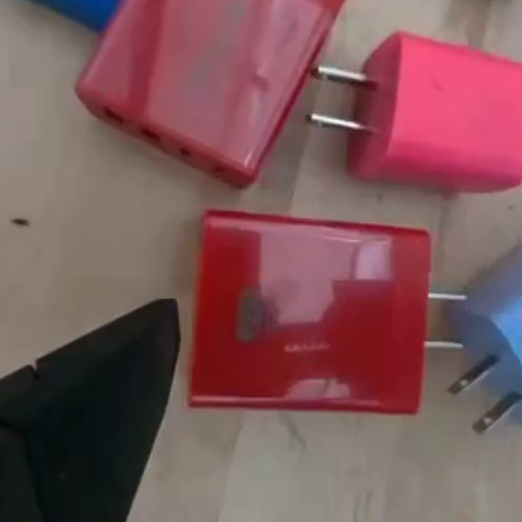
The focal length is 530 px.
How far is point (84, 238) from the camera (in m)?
0.136
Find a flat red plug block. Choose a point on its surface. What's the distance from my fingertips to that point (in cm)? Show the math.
Where the fingertips would meet: at (351, 319), depth ~ 10.9 cm
Flat red plug block: at (306, 312), depth ~ 11.8 cm
Forward = object depth - fingertip depth = 11.8 - 10.9 = 0.9 cm
Right of the fingertips ~ -0.9 cm
Down from the fingertips ~ 0.0 cm
Straight-line distance = sqrt(forward**2 + right**2 + down**2) = sqrt(0.9**2 + (-0.9)**2 + 0.0**2) = 1.3 cm
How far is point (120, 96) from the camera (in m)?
0.112
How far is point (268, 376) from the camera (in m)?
0.116
